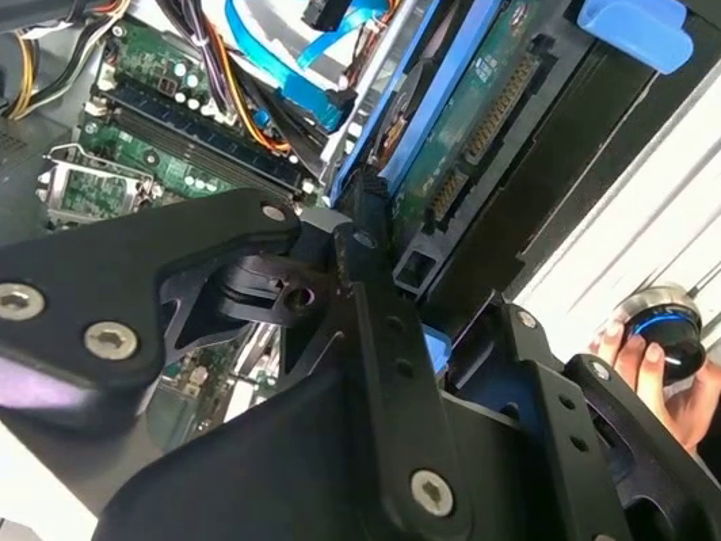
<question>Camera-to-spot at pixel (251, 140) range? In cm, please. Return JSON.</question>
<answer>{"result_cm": 35.6}</answer>
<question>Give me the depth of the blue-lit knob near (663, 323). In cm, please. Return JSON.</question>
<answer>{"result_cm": 41.9}</answer>
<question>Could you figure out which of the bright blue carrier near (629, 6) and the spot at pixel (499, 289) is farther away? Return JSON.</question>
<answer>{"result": "spot at pixel (499, 289)"}</answer>
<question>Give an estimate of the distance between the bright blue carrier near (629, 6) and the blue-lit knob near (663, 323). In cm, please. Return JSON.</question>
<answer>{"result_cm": 39.3}</answer>
